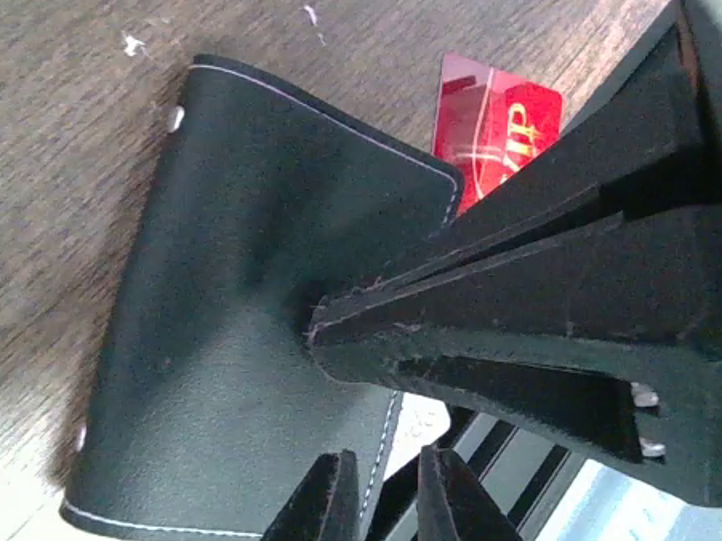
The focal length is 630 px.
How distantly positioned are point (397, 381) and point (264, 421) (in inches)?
1.50

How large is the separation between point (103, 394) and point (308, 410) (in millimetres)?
46

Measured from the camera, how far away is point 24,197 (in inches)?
5.34

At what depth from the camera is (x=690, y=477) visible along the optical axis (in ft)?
0.34

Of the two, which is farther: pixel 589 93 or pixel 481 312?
pixel 589 93

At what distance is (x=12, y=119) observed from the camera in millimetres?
133

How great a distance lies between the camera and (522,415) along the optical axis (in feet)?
0.39

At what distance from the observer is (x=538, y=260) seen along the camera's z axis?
9.1 cm

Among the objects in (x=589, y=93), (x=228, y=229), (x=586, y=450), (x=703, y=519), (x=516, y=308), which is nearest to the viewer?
(x=516, y=308)

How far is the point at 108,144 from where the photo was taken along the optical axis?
143mm

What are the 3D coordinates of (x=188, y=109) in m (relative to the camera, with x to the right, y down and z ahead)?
(-0.038, -0.036, 0.140)

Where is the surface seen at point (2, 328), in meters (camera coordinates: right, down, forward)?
(-0.076, 0.012, 0.136)

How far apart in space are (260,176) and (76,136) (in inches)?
1.62

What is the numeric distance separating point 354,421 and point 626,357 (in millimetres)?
93

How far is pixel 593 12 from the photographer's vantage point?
22.3 centimetres

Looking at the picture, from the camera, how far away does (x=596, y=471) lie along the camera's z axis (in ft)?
0.79

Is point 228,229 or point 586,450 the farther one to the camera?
point 228,229

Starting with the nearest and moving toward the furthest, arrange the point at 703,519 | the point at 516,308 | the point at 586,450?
the point at 516,308 → the point at 586,450 → the point at 703,519

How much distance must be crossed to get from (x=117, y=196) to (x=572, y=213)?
0.334 ft

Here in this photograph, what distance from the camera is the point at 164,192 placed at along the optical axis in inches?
5.46

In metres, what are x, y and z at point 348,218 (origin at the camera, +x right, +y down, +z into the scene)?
(-0.003, -0.013, 0.154)

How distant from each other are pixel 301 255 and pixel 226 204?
0.02 metres
